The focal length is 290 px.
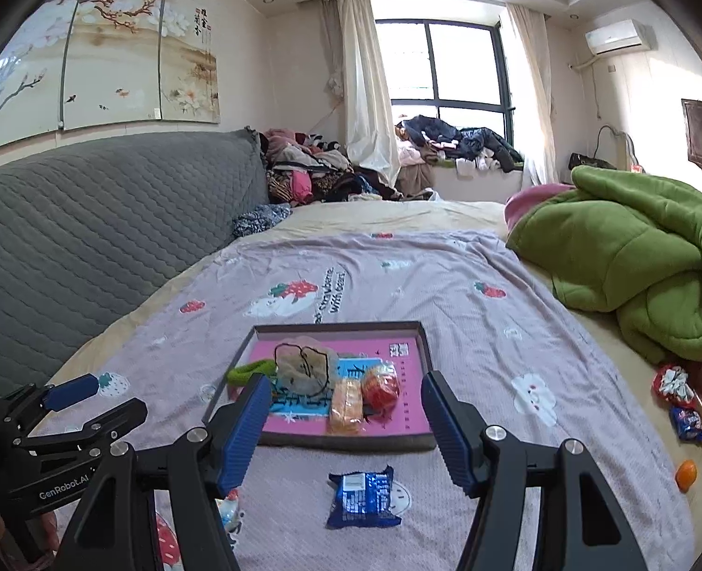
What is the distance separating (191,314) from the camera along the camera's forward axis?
0.602 metres

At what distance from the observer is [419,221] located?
1182 millimetres

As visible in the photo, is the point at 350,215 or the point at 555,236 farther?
the point at 350,215

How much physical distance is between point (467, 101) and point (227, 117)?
2672 millimetres

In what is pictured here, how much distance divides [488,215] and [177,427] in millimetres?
1409

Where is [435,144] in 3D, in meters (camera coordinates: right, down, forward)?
(0.843, -1.423, 2.552)

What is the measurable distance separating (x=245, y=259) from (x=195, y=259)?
0.325m

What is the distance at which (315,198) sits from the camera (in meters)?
1.882

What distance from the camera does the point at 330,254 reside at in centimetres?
85.4

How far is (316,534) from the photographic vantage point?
192 mm

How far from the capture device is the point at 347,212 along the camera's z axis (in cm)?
145.5

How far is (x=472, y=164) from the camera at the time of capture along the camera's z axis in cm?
245.7

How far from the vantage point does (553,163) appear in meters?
2.035

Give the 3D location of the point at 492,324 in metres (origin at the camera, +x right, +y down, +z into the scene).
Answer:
(0.258, 0.068, 0.476)

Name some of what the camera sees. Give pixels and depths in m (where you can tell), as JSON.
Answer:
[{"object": "blue snack packet", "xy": [364, 497], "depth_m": 0.215}, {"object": "small orange", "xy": [687, 474]}, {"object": "green blanket", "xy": [631, 266]}, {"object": "shallow brown box", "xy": [423, 351], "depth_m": 0.428}]

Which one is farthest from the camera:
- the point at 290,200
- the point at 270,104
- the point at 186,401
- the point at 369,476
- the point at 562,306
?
the point at 270,104

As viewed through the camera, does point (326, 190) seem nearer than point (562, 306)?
No

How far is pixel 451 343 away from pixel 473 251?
417mm
